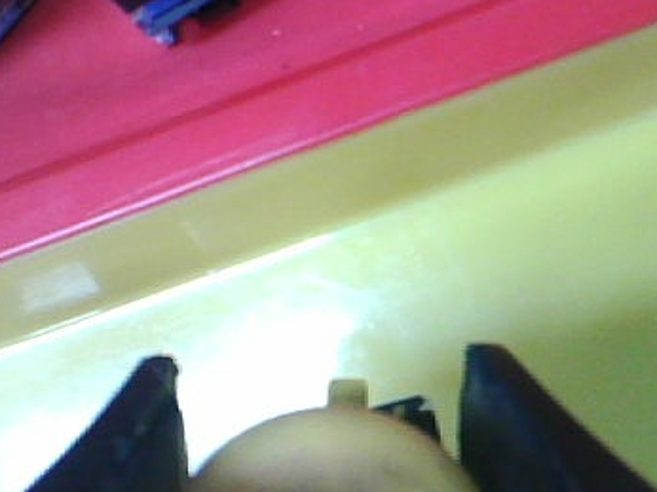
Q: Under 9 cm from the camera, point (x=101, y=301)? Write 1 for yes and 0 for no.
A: 0
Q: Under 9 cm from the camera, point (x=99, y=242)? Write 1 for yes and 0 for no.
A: 0
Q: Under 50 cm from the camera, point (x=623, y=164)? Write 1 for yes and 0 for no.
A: 1
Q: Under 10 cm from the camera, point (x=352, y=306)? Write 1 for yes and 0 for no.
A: 0
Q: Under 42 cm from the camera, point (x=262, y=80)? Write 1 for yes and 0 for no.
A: 1
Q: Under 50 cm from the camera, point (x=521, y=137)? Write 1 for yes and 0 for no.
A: 1
